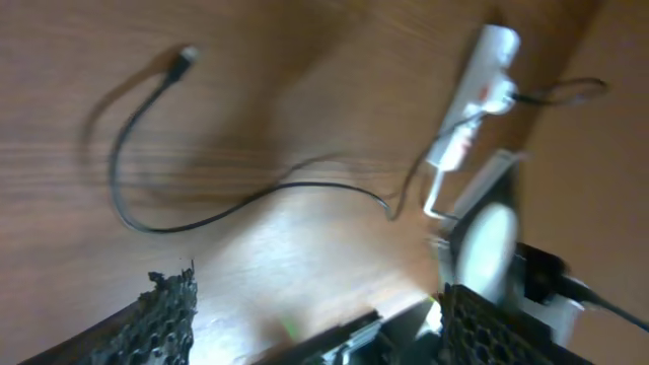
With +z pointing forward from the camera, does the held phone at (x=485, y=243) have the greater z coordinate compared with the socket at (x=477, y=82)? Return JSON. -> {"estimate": "no"}
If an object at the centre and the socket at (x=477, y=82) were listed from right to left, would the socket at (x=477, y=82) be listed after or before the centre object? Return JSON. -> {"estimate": "before"}
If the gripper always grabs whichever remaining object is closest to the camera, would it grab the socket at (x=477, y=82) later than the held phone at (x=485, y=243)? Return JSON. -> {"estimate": "yes"}
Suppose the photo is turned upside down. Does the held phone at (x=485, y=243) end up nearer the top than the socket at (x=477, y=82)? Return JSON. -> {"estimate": "yes"}
